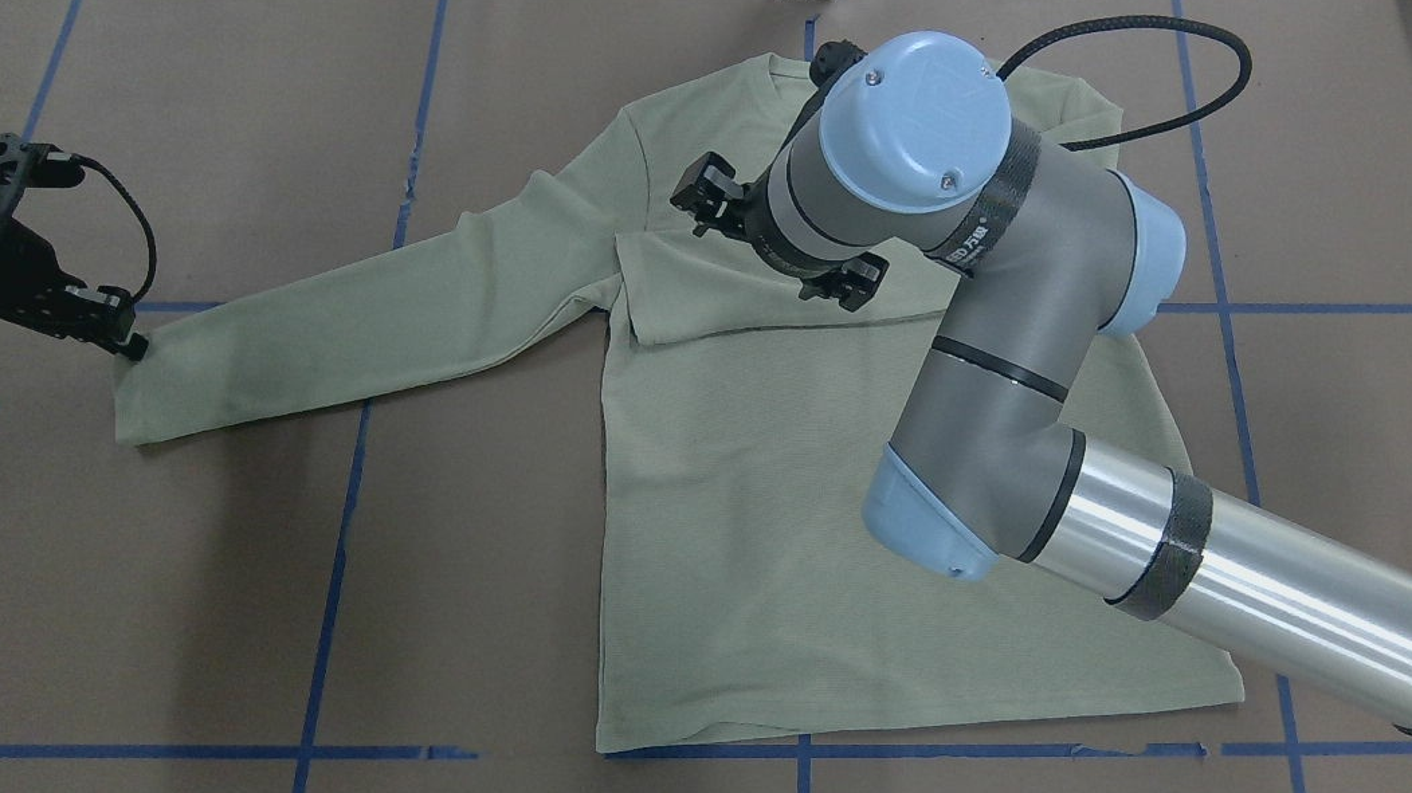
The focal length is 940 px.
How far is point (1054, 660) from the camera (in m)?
0.786
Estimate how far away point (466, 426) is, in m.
0.855
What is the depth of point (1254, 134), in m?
0.978
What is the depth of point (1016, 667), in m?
0.784
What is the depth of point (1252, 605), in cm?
45.6
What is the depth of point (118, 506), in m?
0.823
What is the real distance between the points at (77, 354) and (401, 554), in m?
0.374
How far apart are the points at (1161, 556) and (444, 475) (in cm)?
63.1
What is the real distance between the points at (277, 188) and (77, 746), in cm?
53.0
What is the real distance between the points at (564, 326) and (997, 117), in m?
0.573
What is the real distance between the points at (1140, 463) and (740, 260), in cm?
53.1
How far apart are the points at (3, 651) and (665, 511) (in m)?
0.548
